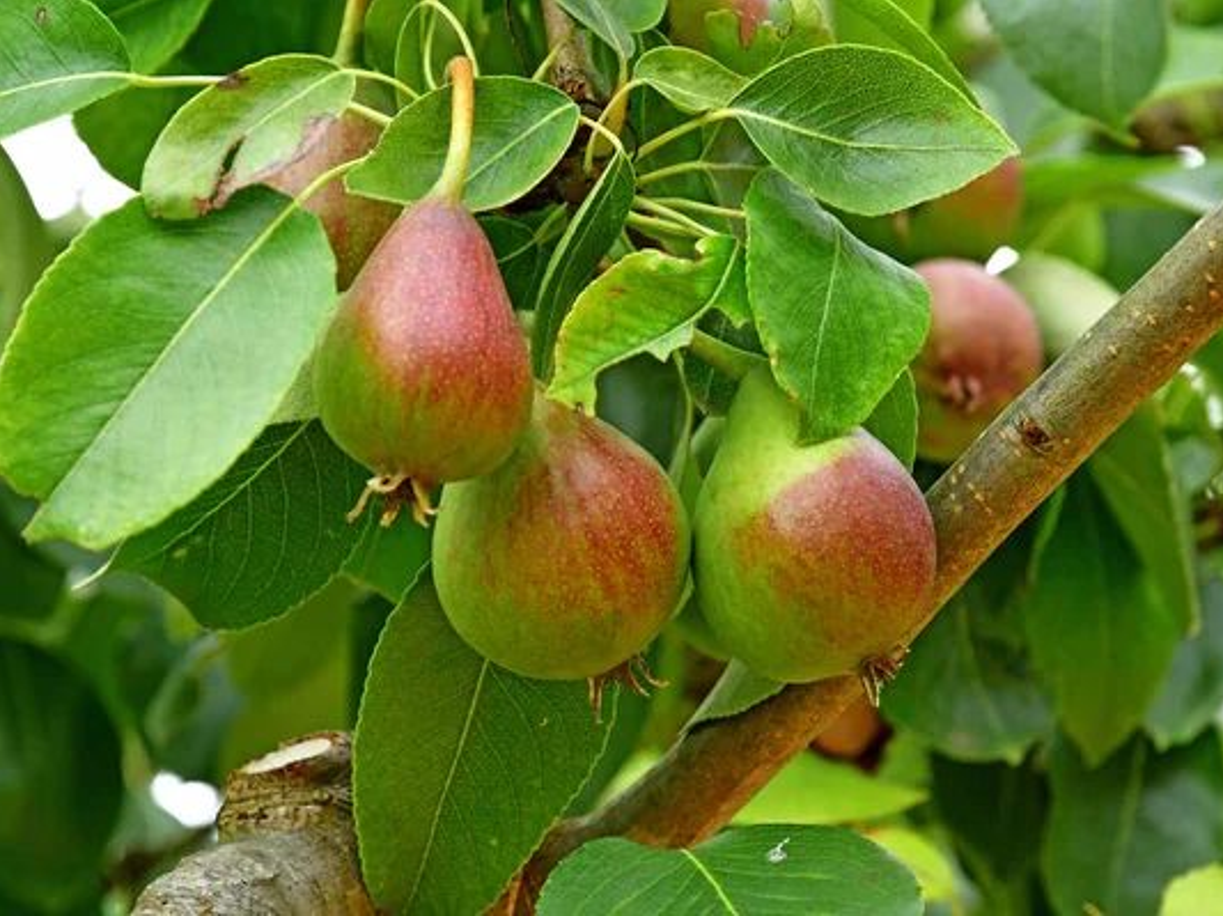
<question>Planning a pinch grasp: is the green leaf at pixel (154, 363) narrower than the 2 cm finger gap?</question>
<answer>No</answer>
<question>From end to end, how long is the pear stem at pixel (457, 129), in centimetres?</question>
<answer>3.1 cm</answer>
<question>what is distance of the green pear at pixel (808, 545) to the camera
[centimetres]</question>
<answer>62.0 cm</answer>
